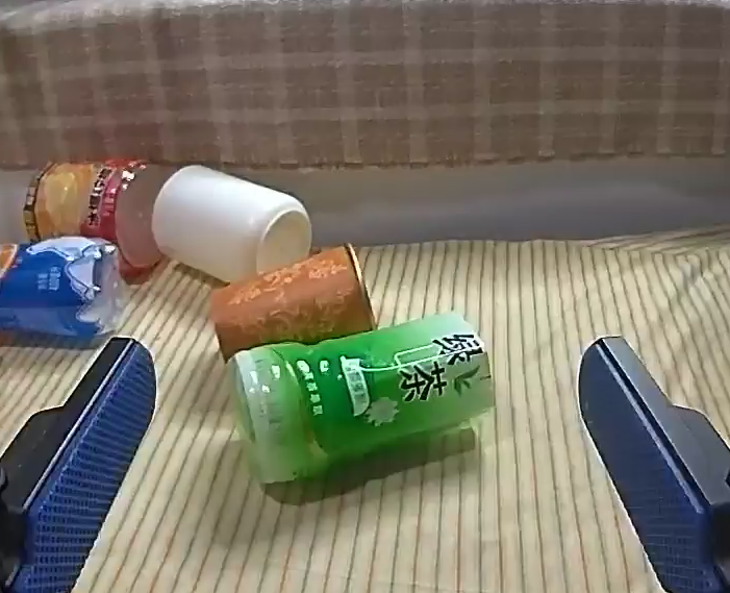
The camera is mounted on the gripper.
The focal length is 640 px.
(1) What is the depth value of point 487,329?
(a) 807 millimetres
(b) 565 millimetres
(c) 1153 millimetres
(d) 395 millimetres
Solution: (d) 395 millimetres
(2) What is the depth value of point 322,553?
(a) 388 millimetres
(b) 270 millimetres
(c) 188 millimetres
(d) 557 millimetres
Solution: (b) 270 millimetres
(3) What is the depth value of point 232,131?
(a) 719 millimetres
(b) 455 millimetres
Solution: (b) 455 millimetres
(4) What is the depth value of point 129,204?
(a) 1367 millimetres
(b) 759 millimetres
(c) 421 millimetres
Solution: (c) 421 millimetres
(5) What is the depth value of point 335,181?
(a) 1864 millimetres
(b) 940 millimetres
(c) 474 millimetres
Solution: (c) 474 millimetres
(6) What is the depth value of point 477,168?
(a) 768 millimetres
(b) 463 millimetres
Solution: (b) 463 millimetres
